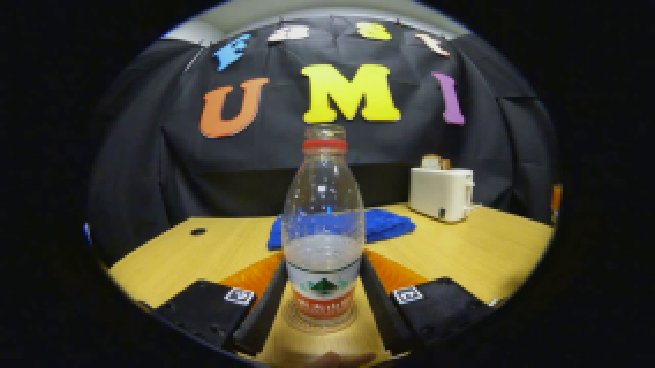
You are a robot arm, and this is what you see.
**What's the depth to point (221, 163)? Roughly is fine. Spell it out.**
forty-seven centimetres

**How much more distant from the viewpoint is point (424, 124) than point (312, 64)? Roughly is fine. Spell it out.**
seven centimetres

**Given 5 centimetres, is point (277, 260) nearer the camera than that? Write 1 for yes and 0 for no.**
0

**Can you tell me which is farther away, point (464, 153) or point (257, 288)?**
point (464, 153)

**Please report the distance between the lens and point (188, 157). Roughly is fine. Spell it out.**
forty-five centimetres

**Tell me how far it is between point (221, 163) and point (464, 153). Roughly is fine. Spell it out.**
ninety-three centimetres

